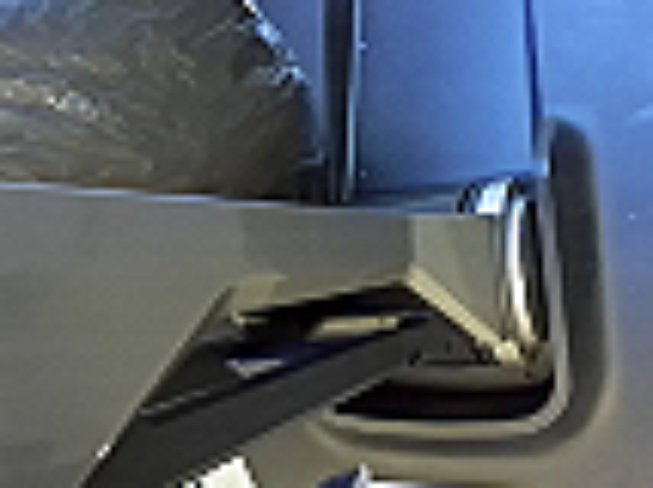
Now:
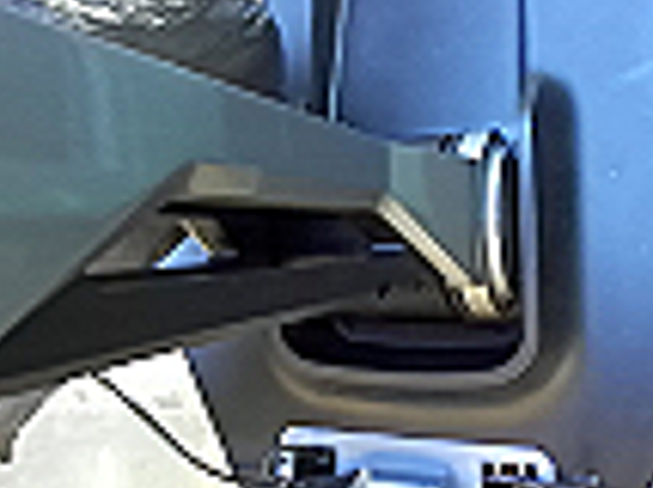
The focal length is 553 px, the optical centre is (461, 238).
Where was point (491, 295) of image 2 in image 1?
[521, 350]
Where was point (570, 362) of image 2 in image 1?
[601, 410]
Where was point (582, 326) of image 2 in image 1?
[612, 370]
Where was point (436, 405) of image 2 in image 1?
[469, 454]
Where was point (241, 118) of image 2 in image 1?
[268, 239]
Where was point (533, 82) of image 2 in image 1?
[547, 127]
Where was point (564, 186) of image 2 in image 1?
[584, 229]
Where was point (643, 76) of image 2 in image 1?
out of view
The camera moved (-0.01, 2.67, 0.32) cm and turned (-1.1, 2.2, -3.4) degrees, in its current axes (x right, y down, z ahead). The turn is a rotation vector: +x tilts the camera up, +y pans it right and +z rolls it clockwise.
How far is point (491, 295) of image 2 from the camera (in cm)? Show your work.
Same point in image 1: (521, 350)
Lens distortion: small
Without the rotation = (521, 350) rotated by (1.1, -2.2, 3.4) degrees = (493, 341)
Parallax in y = 341 - 295 = 46 px
Pixels from centre = 341 - 238 = 103 px
Depth = (focal length × move down - pixels from centre × move ahead) / parallax = (553 × 2.67 - 103 × 0.32) / 46 = (1476.51 - 32.96) / 46 = 1443.55 / 46 = 31.4 cm
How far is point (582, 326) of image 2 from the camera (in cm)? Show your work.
Same point in image 1: (612, 370)
Lens distortion: small
Without the rotation = (612, 370) rotated by (1.1, -2.2, 3.4) degrees = (581, 366)
Parallax in y = 366 - 326 = 40 px
Pixels from centre = 366 - 238 = 128 px
Depth = (focal length × move down - pixels from centre × move ahead) / parallax = (553 × 2.67 - 128 × 0.32) / 40 = (1476.51 - 40.96) / 40 = 1435.55 / 40 = 35.9 cm
